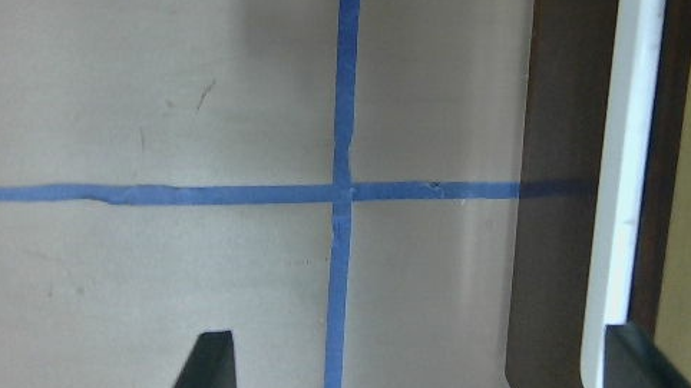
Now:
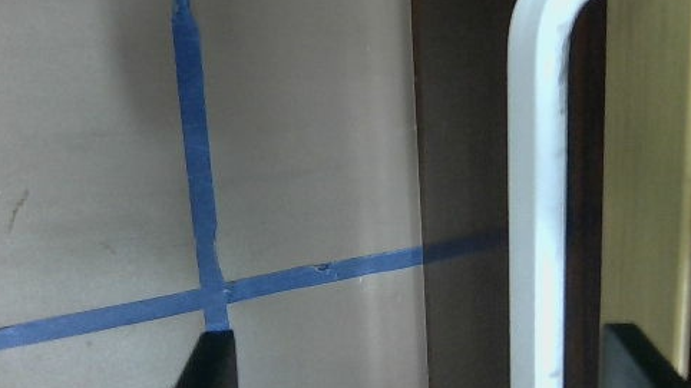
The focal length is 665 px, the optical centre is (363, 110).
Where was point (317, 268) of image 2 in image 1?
[429, 184]
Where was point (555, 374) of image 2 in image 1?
[631, 222]
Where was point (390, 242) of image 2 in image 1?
[493, 174]
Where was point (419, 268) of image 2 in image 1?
[514, 201]
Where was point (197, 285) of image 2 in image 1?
[330, 181]
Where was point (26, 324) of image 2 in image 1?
[197, 188]
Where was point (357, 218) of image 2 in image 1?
[468, 147]
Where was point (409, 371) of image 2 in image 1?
[494, 291]
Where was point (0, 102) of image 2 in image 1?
[206, 7]
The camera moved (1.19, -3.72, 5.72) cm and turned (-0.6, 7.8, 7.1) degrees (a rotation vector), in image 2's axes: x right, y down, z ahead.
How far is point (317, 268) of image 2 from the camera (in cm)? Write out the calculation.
In image 1: (429, 184)
Lens distortion: small
Without the rotation = (429, 184) rotated by (0.6, -7.8, -7.1) degrees = (347, 174)
Parallax in y = 174 − 268 = -94 px
Pixels from centre = 174 − 110 = 64 px
Depth = (focal length × move down − pixels from centre × move ahead) ÷ parallax = (665 × (-3.72) − 64 × 5.72) ÷ (-94) = (-2473.8 − 366.08) ÷ (-94) = -2839.88 ÷ (-94) = 30.2 cm
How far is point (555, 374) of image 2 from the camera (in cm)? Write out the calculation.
In image 1: (631, 222)
Lens distortion: small
Without the rotation = (631, 222) rotated by (0.6, -7.8, -7.1) degrees = (541, 183)
Parallax in y = 183 − 374 = -191 px
Pixels from centre = 183 − 110 = 73 px
Depth = (focal length × move down − pixels from centre × move ahead) ÷ parallax = (665 × (-3.72) − 73 × 5.72) ÷ (-191) = (-2473.8 − 417.56) ÷ (-191) = -2891.36 ÷ (-191) = 15.1 cm
